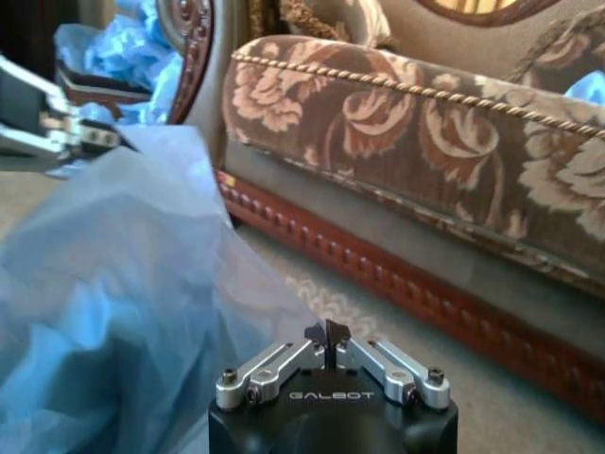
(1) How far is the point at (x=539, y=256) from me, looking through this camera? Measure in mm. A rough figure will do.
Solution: 510 millimeters.
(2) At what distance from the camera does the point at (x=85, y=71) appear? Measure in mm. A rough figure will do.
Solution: 1224 millimeters.
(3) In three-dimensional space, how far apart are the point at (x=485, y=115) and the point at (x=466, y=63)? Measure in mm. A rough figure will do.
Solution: 908 millimeters.
